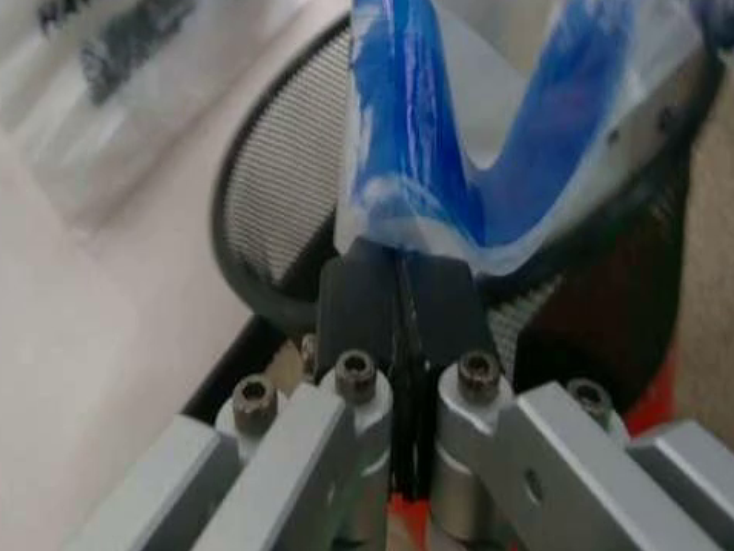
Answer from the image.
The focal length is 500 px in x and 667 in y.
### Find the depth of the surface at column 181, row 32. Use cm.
42.7

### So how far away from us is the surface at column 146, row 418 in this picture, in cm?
47.8

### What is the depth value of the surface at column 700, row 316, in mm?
412

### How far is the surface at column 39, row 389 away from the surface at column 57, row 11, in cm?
23.1

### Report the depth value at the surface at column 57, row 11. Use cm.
35.1

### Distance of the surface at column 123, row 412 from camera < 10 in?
no

